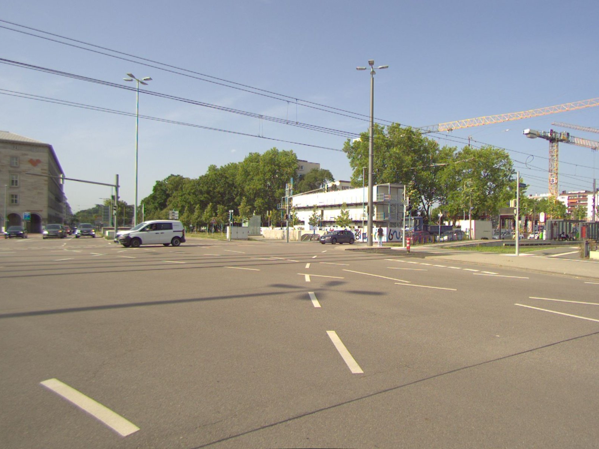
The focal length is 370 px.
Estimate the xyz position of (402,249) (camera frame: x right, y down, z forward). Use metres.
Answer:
(6.32, 1.47, 22.26)

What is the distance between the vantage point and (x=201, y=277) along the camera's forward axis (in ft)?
32.1

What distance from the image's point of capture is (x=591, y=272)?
37.8ft

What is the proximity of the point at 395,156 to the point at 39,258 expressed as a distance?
2416 inches

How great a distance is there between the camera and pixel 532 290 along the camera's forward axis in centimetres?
883

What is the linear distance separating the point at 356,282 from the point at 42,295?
6.75m

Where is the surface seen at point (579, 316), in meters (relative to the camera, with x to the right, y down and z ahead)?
(5.01, 1.58, 6.35)

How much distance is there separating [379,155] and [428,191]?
39.4ft

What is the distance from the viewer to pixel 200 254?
1702 centimetres

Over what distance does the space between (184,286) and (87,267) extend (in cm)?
487

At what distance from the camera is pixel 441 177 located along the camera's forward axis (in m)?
68.9

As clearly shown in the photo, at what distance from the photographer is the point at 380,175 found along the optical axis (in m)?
67.9

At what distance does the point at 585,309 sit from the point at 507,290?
195 cm

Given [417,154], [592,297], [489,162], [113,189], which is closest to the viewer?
[592,297]

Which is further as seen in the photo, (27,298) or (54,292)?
(54,292)

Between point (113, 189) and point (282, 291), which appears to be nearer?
point (282, 291)

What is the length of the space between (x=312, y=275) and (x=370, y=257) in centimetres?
647

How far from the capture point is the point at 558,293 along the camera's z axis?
27.5ft

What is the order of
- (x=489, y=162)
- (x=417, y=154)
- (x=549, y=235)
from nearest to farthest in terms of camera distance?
(x=549, y=235), (x=489, y=162), (x=417, y=154)

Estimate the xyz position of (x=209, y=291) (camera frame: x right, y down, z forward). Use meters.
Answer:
(-1.91, 1.37, 7.90)

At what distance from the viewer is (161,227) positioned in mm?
26085

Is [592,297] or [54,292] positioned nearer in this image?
[54,292]

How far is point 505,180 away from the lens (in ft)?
245
